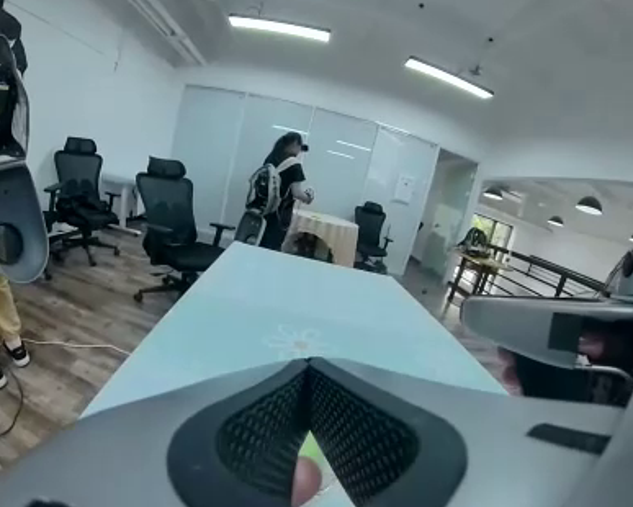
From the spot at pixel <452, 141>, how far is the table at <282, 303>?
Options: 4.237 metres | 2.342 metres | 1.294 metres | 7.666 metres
4.237 metres
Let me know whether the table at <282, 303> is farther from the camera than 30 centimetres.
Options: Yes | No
Yes
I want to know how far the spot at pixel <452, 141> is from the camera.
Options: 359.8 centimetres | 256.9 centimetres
359.8 centimetres
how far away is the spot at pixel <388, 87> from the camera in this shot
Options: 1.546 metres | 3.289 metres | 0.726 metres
3.289 metres
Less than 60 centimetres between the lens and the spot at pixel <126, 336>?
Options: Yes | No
No
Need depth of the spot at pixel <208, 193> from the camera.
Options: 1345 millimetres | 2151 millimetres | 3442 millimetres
3442 millimetres
